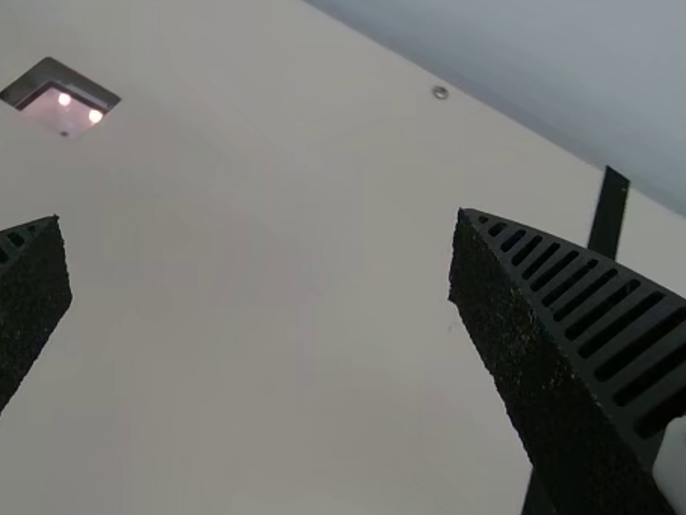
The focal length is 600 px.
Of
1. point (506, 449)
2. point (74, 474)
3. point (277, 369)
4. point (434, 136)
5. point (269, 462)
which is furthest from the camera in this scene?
point (434, 136)

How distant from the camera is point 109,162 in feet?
1.209

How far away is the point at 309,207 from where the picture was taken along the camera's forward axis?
1.322 ft

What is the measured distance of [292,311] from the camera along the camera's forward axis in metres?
0.361

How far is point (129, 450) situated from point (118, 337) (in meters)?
0.061

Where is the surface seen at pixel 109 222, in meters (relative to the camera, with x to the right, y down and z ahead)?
(-0.141, -0.021, 0.348)

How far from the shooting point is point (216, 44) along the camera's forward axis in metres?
0.450

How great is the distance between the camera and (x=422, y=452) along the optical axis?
346 mm

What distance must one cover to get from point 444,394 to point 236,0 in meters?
0.353

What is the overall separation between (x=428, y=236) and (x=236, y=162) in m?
0.144

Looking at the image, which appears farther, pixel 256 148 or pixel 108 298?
pixel 256 148

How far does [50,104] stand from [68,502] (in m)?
0.249

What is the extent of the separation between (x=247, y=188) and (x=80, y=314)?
136 millimetres

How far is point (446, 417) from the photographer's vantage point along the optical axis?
1.186ft

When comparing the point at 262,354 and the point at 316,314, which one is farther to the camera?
the point at 316,314

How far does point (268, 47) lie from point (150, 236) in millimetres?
202

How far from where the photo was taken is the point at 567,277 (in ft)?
0.313

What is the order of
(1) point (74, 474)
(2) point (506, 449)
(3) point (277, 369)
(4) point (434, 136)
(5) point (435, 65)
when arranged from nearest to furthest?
(1) point (74, 474) < (3) point (277, 369) < (2) point (506, 449) < (4) point (434, 136) < (5) point (435, 65)

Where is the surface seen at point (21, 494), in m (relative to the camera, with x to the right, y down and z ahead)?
(-0.150, 0.111, 0.268)

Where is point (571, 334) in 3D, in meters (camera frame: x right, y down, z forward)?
(0.032, 0.011, 0.087)

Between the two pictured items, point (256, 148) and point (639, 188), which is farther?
point (639, 188)

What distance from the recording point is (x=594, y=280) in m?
0.093

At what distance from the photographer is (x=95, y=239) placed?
1.118ft
